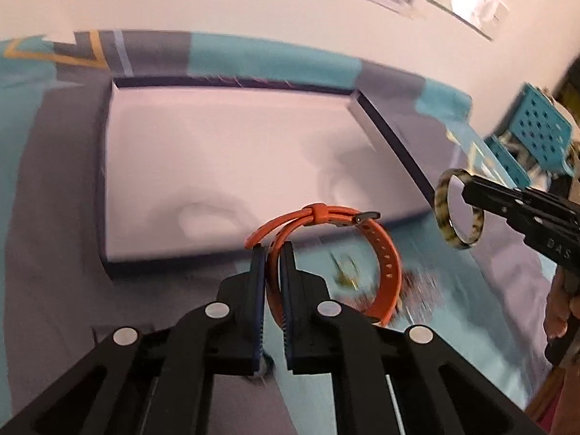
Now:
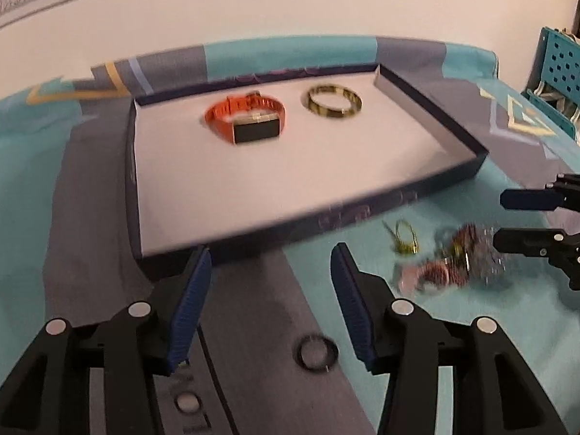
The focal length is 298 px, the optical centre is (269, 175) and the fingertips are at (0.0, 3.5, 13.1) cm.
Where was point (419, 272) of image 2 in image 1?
[355, 305]
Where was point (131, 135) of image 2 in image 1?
[106, 119]
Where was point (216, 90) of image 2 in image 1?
[196, 85]
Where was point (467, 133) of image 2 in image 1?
[422, 175]
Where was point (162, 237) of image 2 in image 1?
[127, 240]
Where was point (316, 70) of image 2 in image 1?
[296, 84]
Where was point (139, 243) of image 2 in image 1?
[104, 242]
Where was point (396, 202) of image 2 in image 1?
[345, 237]
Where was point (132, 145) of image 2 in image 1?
[105, 131]
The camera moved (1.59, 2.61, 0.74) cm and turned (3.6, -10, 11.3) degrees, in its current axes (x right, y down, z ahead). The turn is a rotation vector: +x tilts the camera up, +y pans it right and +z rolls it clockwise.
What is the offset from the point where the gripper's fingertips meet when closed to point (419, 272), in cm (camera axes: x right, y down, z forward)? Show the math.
Match in image 1: (355, 305)
Lens distortion: large, but it mostly cancels out here
With the camera's turn undone = (355, 305) rotated by (-3.6, 10, -11.3) degrees = (448, 312)
Parallax in y = 312 - 272 = 40 px
Pixels from centre = 312 - 175 = 137 px
Depth = (focal length * move down - pixels from centre * move ahead) / parallax = (298 * 2.61 - 137 * 0.74) / 40 = (777.78 - 101.38) / 40 = 676.4 / 40 = 16.9 cm
Right of the camera ~ 9.8 cm
Down from the camera ~ 6.3 cm
Offset = (right, down, depth) - fingertips = (9.8, 6.3, 16.9) - (0.0, 3.5, 13.1) = (9.8, 2.8, 3.8) cm
Would the fingertips close on that exact spot? no
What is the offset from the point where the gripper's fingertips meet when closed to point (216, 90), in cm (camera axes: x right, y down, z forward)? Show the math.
Match in image 1: (196, 85)
Lens distortion: small
With the camera's turn undone = (196, 85) rotated by (-3.6, 10, -11.3) degrees = (236, 118)
Parallax in y = 118 - 90 = 28 px
Pixels from centre = 118 - 175 = -57 px
Depth = (focal length * move down - pixels from centre * move ahead) / parallax = (298 * 2.61 - (-57) * 0.74) / 28 = (777.78 - (-42.18)) / 28 = 819.96 / 28 = 29.3 cm
Right of the camera ~ -5.4 cm
Down from the camera ~ -8.7 cm
Offset = (right, down, depth) - fingertips = (-5.4, -8.7, 29.3) - (0.0, 3.5, 13.1) = (-5.4, -12.2, 16.2) cm
Would the fingertips close on that exact spot? no
